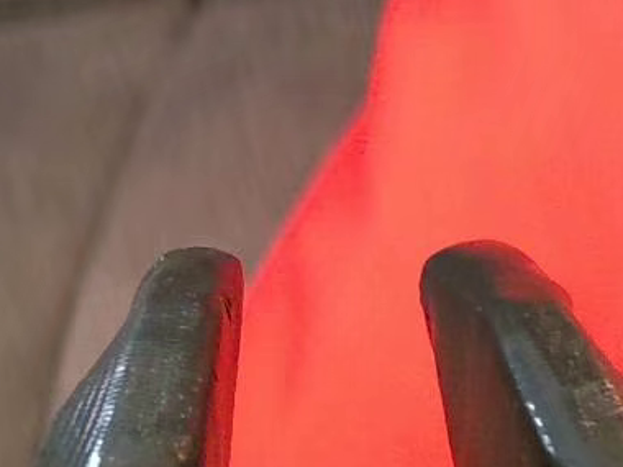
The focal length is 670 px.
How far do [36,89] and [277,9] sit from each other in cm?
20.9

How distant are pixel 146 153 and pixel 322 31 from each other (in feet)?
0.526

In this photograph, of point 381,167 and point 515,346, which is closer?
point 515,346

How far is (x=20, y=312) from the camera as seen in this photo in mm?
413

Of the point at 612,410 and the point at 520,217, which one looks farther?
the point at 520,217

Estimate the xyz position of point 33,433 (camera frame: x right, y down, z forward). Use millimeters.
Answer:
(-161, 116, 381)

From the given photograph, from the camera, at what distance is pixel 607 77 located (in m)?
0.264

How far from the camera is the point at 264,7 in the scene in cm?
55.6

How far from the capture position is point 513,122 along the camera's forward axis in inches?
10.56

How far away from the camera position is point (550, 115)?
0.264 metres

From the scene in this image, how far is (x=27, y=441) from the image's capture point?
1.242 ft

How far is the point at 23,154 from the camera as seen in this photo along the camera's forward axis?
0.490 meters

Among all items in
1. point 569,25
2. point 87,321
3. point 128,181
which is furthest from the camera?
point 128,181

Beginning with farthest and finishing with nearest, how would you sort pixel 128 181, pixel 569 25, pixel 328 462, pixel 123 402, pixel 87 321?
pixel 128 181
pixel 87 321
pixel 569 25
pixel 328 462
pixel 123 402

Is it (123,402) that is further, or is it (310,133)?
(310,133)

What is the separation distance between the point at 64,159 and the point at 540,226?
14.15 inches

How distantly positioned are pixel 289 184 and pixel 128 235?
110 millimetres

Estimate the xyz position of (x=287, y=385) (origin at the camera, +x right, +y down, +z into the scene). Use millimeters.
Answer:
(-9, 59, 259)

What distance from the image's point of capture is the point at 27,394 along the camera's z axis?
0.389 metres

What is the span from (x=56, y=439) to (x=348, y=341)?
194 millimetres

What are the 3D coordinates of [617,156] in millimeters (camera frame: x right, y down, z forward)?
(111, -28, 247)

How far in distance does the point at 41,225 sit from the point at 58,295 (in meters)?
0.059

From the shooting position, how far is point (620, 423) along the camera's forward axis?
0.199 ft
